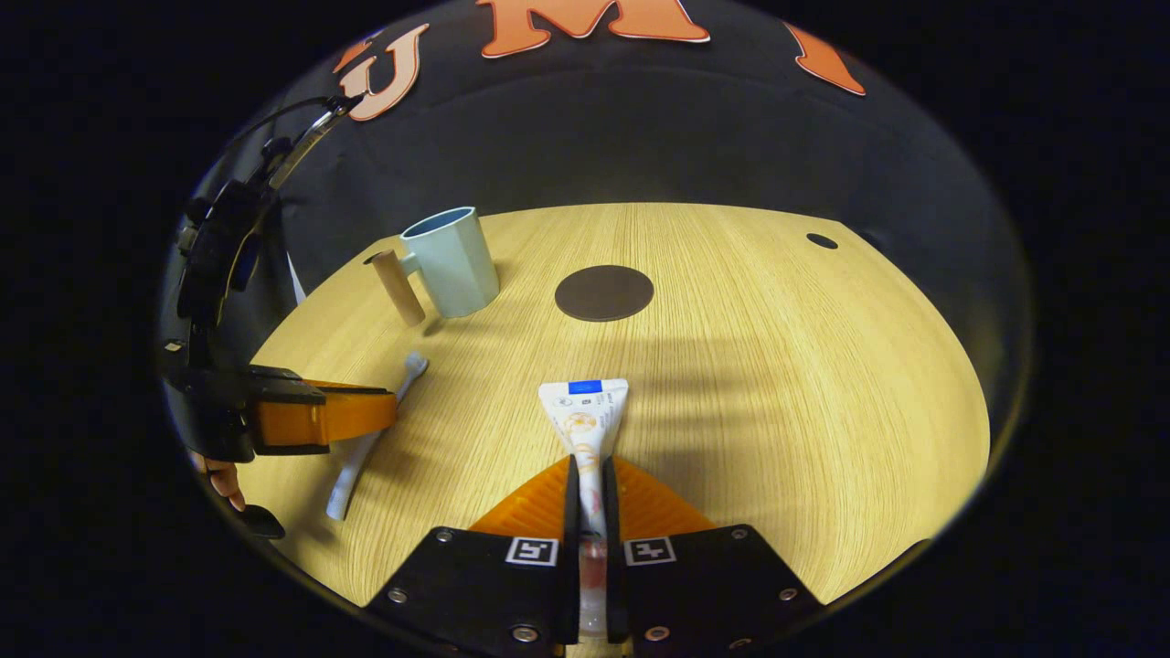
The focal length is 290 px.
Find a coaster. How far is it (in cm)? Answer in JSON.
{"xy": [604, 292], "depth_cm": 25.4}
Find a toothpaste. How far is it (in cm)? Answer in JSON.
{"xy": [586, 417], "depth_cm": 14.2}
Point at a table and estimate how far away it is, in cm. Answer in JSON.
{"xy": [776, 366], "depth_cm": 17.5}
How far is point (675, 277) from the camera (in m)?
0.26
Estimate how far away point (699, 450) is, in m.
0.14
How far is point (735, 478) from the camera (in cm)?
12.6
